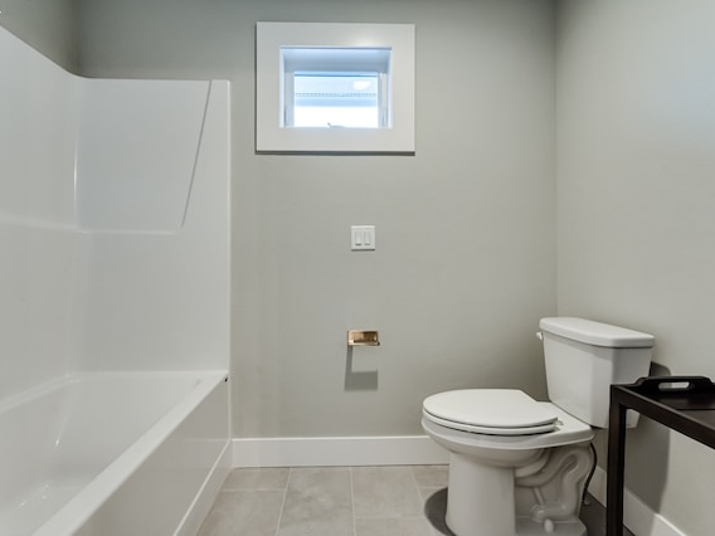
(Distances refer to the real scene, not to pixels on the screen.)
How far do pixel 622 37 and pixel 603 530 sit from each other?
1843 millimetres

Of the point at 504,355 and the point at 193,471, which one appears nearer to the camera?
the point at 193,471

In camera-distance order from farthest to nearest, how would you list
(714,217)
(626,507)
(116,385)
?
1. (116,385)
2. (626,507)
3. (714,217)

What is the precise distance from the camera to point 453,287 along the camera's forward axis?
6.14 feet

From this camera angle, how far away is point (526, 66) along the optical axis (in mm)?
1894

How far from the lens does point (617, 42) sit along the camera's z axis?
148 centimetres

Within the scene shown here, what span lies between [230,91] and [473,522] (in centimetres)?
208

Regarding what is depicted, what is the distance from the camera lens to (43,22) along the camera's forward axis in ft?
5.17

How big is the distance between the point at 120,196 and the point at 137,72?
618mm

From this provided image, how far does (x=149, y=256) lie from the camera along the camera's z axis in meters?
1.77

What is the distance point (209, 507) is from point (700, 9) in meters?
2.39

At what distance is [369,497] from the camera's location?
1.57m

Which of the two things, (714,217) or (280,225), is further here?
(280,225)

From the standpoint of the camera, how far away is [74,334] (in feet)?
5.58

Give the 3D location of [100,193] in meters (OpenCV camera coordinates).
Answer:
(-1.23, -0.36, 1.75)

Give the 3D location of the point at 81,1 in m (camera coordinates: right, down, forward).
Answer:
(-1.33, -1.28, 1.76)

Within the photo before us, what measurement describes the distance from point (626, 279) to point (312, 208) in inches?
52.4

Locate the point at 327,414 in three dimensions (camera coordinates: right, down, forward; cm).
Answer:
(-15, 72, 183)

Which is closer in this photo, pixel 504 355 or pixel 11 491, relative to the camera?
pixel 11 491

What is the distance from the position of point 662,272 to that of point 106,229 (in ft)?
7.46

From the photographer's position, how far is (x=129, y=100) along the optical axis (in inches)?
69.4

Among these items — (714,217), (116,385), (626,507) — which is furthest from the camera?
(116,385)

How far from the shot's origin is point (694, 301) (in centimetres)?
116
